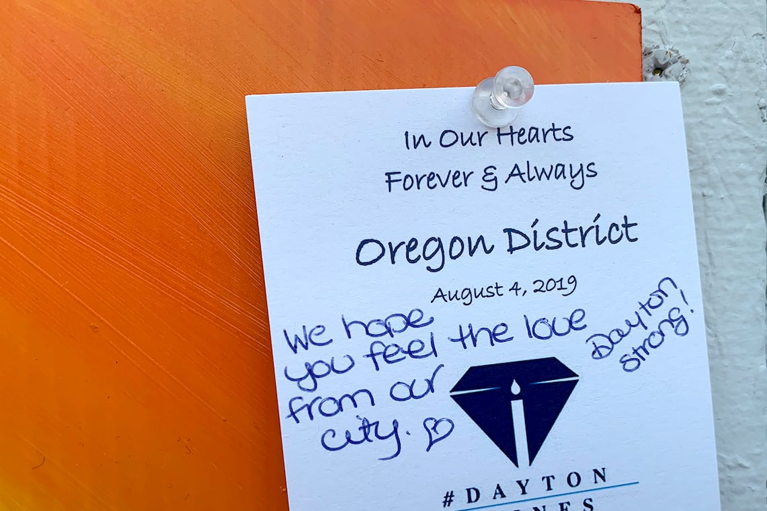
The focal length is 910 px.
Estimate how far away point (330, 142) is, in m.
0.20
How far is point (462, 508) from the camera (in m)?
0.20
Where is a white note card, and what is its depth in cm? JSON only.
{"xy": [483, 331], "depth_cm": 20.4}
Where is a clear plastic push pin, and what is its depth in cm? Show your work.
Pixel: (503, 96)
Endpoints: (478, 120), (528, 71)
Span in pixels = √((528 − 478)² + (120 − 71)²) = 70 px
Real span ≈ 1.5 cm
Distance from the camera = focal length × real span ÷ span in pixels = 910 × 1.5 ÷ 70 = 19.5 cm
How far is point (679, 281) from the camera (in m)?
0.21
